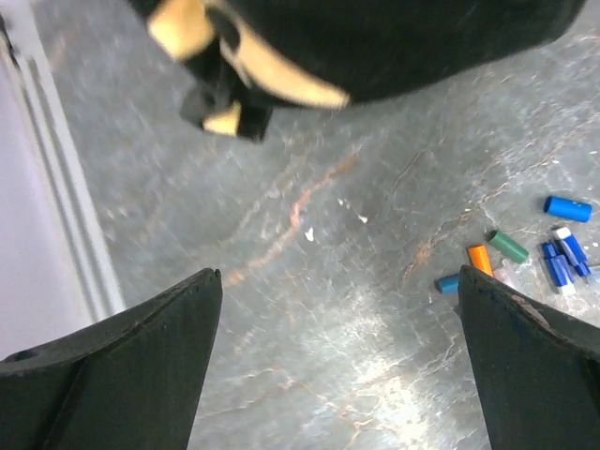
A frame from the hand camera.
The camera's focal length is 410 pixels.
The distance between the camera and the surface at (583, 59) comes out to 304 mm.
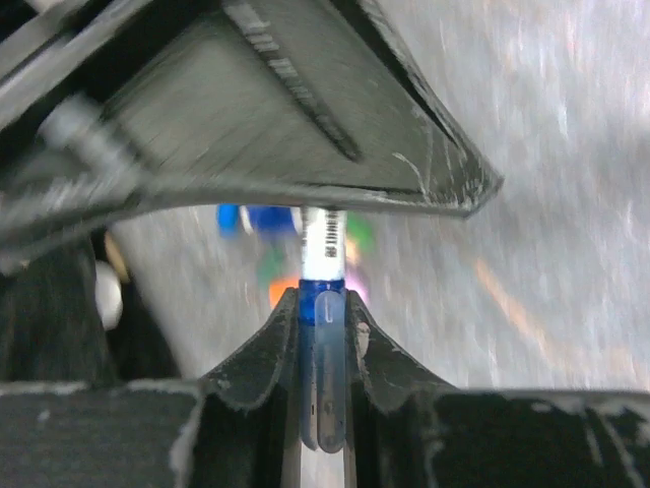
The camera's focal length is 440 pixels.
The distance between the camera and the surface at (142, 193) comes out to 93 mm.
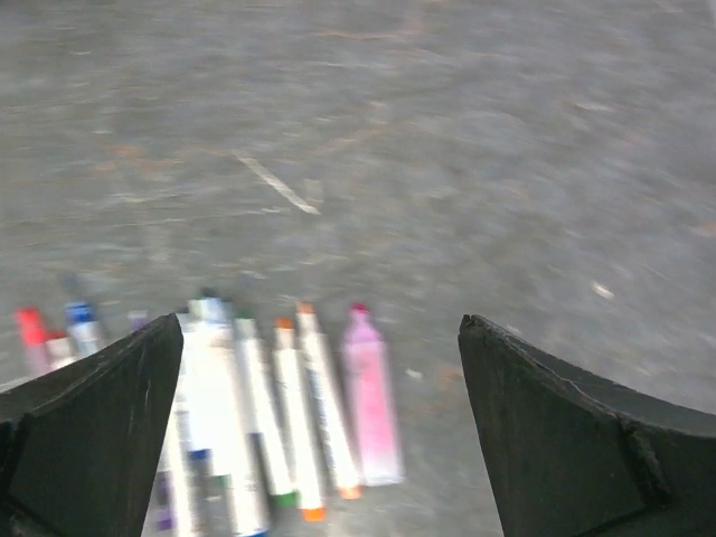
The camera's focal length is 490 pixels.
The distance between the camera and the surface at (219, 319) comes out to 276 mm.
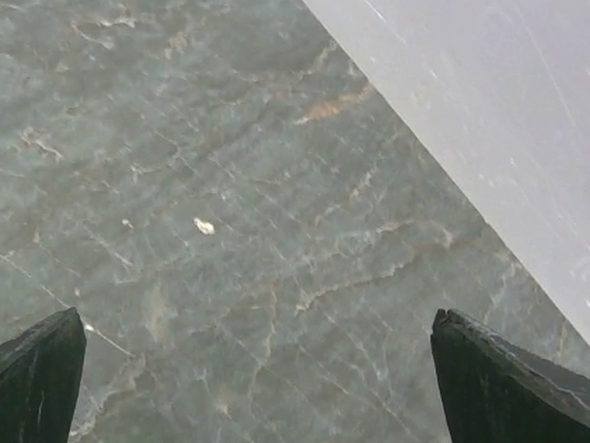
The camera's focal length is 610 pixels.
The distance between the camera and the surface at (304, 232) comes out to 289 mm.
